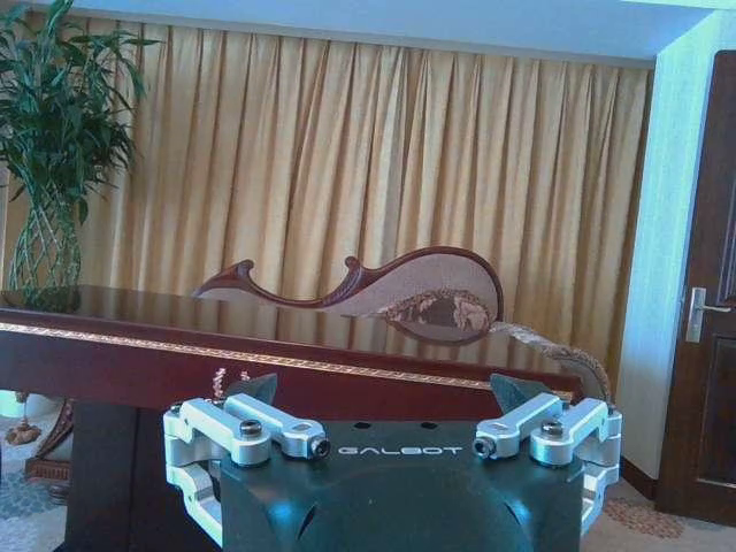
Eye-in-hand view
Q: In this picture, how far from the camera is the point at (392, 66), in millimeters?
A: 2850 mm.
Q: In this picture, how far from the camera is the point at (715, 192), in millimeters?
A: 1911 mm.
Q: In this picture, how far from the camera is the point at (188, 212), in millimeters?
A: 2948 mm.
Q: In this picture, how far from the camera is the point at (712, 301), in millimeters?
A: 1913 mm.
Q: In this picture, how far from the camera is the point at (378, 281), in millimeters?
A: 2386 mm.
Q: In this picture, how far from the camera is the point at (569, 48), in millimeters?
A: 2535 mm.
